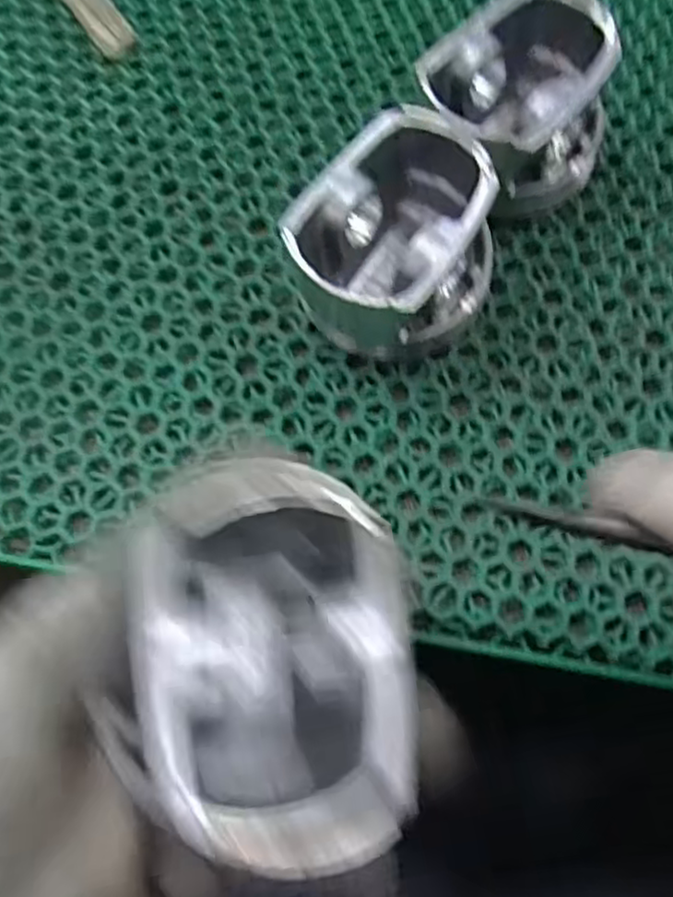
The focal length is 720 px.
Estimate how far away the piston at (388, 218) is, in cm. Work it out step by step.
Edge pixels: (388, 108), (388, 362)
Actual size ≈ 9.4 cm
Size in the image = 362 - 108 = 254 px
Distance = focal length × actual size / size in the image = 720 × 9.4 / 254 = 26.6 cm
